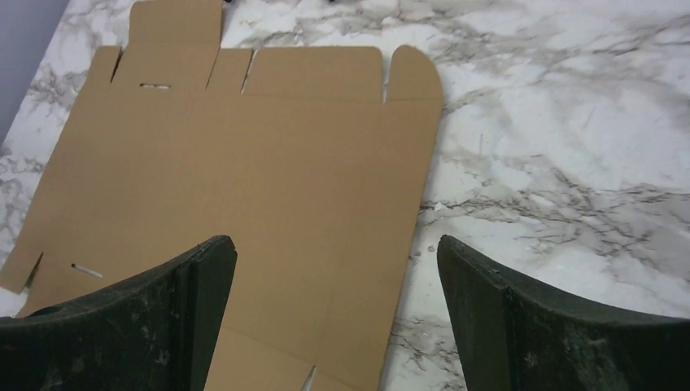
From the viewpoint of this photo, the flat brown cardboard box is 0.368 m away.
